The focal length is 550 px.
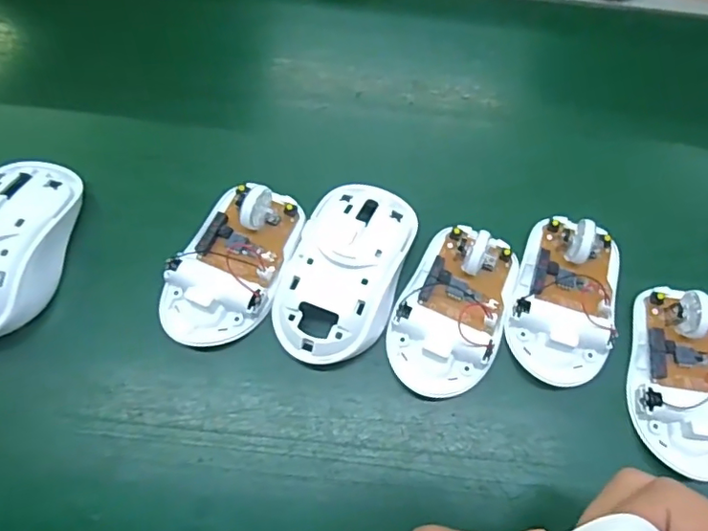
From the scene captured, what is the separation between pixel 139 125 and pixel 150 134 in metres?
0.01

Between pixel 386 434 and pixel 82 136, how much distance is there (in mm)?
262

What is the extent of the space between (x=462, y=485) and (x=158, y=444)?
15.1 centimetres

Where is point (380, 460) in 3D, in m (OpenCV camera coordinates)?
(0.014, 0.096, 0.284)

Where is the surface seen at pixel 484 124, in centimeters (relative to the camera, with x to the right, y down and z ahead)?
(8.8, -9.4, 35.8)

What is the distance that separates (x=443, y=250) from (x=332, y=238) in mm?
66

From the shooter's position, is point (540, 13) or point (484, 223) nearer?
point (484, 223)

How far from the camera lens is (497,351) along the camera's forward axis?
0.30 m

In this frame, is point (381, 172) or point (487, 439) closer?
point (487, 439)

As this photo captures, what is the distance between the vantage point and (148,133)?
361 millimetres

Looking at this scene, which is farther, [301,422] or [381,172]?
[381,172]

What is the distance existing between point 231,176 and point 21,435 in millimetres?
169

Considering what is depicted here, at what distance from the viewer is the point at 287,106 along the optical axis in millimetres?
365

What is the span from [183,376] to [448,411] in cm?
13.9

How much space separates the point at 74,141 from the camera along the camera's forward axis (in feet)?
1.19

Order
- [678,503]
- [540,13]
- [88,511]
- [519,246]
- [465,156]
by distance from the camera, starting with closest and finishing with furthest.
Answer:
[678,503] < [88,511] < [519,246] < [465,156] < [540,13]

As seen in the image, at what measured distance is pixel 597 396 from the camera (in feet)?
0.94

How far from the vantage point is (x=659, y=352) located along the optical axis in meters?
0.28

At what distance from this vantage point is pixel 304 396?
298mm

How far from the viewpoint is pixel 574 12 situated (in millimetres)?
404

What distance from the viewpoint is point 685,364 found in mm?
281

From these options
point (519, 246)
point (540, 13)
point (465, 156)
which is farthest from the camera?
point (540, 13)

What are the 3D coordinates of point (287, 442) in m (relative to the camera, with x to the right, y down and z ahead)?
(-0.032, 0.088, 0.289)
